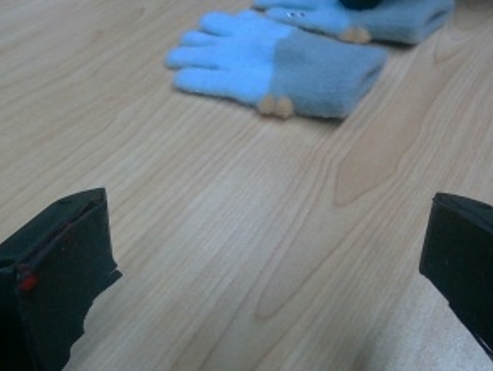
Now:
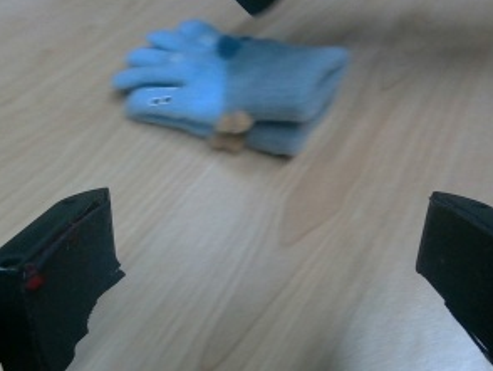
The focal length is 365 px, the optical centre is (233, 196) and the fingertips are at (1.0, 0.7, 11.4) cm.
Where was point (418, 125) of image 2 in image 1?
[475, 95]
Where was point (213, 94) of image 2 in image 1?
[258, 78]
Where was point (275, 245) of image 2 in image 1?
[329, 205]
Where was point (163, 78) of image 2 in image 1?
[208, 62]
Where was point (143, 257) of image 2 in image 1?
[195, 214]
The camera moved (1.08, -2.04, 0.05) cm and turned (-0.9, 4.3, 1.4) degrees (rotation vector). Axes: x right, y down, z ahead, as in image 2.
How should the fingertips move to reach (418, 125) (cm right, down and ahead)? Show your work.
In image 1: (475, 95)
Lens distortion: small
Corrected for the turn = (475, 95) rotated by (0.9, -4.3, -1.4) degrees = (436, 88)
Parallax in y = 88 − 125 = -37 px
Pixels from centre = 88 − 196 = -108 px
Depth = (focal length × move down − pixels from centre × move ahead) ÷ parallax = (365 × (-2.04) − (-108) × 0.05) ÷ (-37) = (-744.6 − (-5.4)) ÷ (-37) = -739.2 ÷ (-37) = 20.0 cm
Right of the camera = (x − centre x) × depth ÷ focal length = (418 − 233) × 20.0 ÷ 365 = 10.1 cm
Down from the camera = (y − centre y) × depth ÷ focal length = (125 − 196) × 20.0 ÷ 365 = -3.9 cm
Offset = (right, down, depth) − fingertips = (10.1, -3.9, 20.0) − (1.0, 0.7, 11.4) = (9.1, -4.6, 8.6) cm
Between the fingers? no
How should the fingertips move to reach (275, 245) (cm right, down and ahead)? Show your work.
In image 1: (329, 205)
Lens distortion: small
Corrected for the turn = (329, 205) rotated by (0.9, -4.3, -1.4) degrees = (300, 197)
Parallax in y = 197 − 245 = -48 px
Pixels from centre = 197 − 196 = 1 px
Depth = (focal length × move down − pixels from centre × move ahead) ÷ parallax = (365 × (-2.04) − 1 × 0.05) ÷ (-48) = (-744.6 − 0.05) ÷ (-48) = -744.65 ÷ (-48) = 15.5 cm
Right of the camera = (x − centre x) × depth ÷ focal length = (275 − 233) × 15.5 ÷ 365 = 1.8 cm
Down from the camera = (y − centre y) × depth ÷ focal length = (245 − 196) × 15.5 ÷ 365 = 2.1 cm
Offset = (right, down, depth) − fingertips = (1.8, 2.1, 15.5) − (1.0, 0.7, 11.4) = (0.8, 1.4, 4.1) cm
Between the fingers? no
